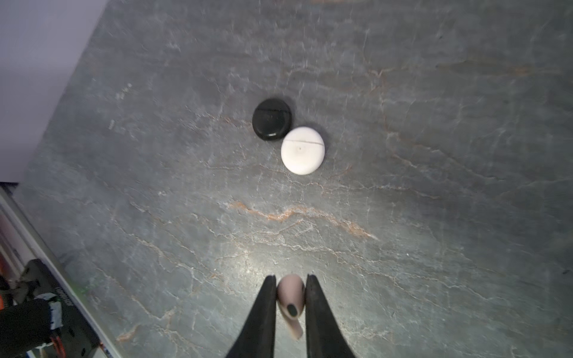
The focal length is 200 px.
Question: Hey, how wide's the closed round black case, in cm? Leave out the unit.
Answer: 5.0

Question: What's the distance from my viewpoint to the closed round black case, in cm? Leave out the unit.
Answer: 23.3

